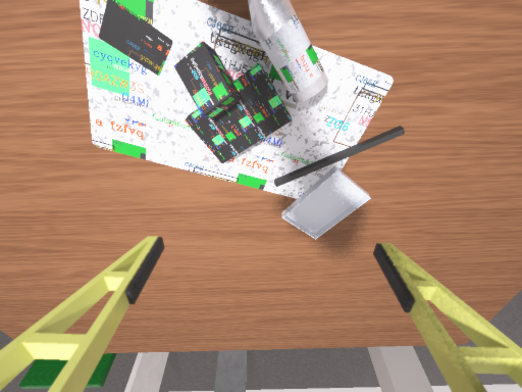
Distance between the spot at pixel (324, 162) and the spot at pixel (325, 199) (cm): 9.4
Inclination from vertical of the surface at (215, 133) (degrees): 90
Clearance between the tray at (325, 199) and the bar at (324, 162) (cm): 1.5
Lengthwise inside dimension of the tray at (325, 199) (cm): 14.4
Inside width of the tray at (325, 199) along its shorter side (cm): 9.7
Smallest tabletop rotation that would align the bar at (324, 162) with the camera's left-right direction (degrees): 27
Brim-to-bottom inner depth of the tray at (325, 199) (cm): 1.4
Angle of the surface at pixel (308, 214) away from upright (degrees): 90
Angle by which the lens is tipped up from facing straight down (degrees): 37
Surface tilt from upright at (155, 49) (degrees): 90
